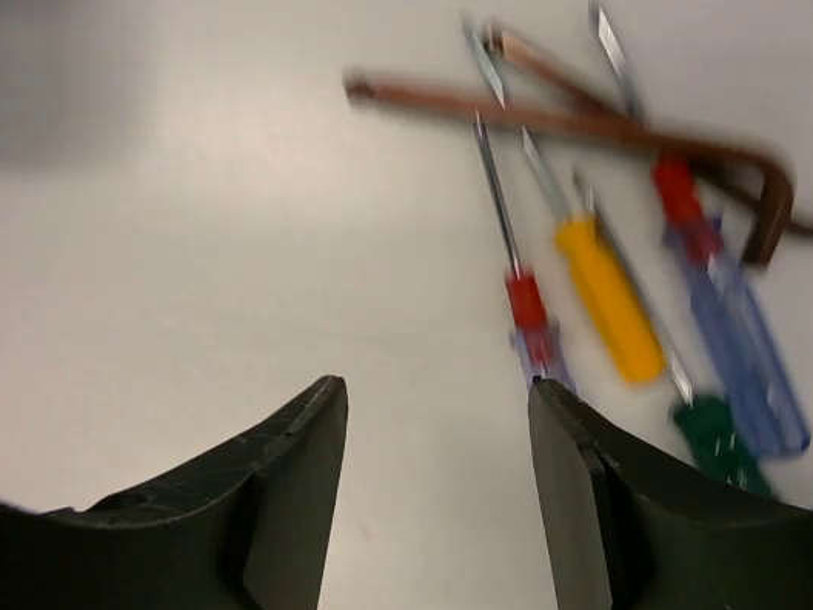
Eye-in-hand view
Which way should the long yellow handle be pushed to move it toward the nearest side edge of the photo, right or left?
[A] right
[B] left
A
To put the long yellow handle dead centre, is aiming the camera a bit more to the right the correct fix?
[A] yes
[B] no
A
Would packing the brown L-shaped hex key at (592, 119) away shrink the tally of items right of the gripper in the camera's view?
[A] no
[B] yes
B
When a scanner sweeps this picture from top to bottom, does it reach the long yellow handle earlier than the brown L-shaped hex key at (592, 119)?
[A] no
[B] yes
A
